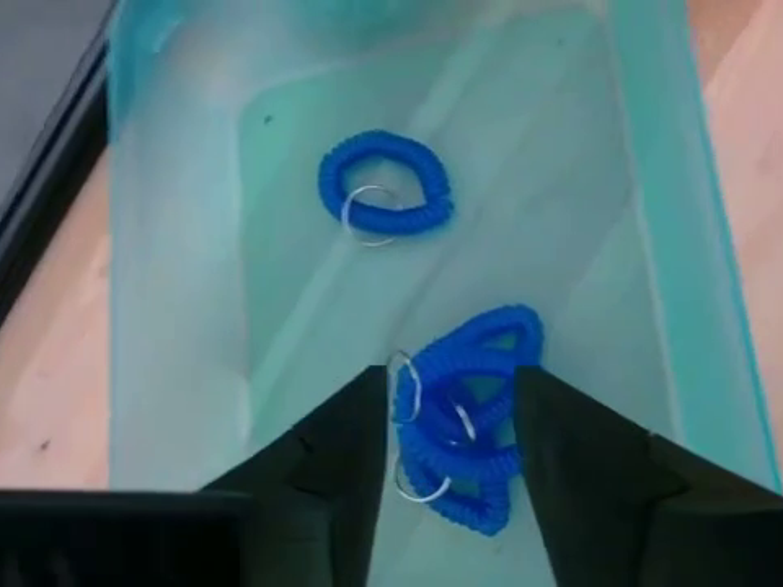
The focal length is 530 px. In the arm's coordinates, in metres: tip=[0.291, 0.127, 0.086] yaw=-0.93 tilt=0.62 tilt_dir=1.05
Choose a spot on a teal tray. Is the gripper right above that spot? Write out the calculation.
Teal tray: pixel (173, 328)
Where the gripper would land: (484, 400)
Offset right in the image ≈ -0.118 m
Offset up in the image ≈ 0.028 m
Image right, in the arm's axes = (cos(yaw), sin(yaw)) = (cos(-0.93), sin(-0.93)) = (0.598, -0.802)
Image up, in the arm's axes = (-sin(yaw), cos(yaw)) = (0.802, 0.598)
Move = offset right × image right + offset up × image up = -0.118 × (0.598, -0.802) + 0.028 × (0.802, 0.598) = (-0.048, 0.111) m
Goal = tip + move = (0.291, 0.127) + (-0.048, 0.111) = (0.243, 0.238) m
Distance to move = √((-0.048)² + 0.111²) = 0.121 m
Lined up (within 0.02 m)? 0.121 ≥ 0.02, so no
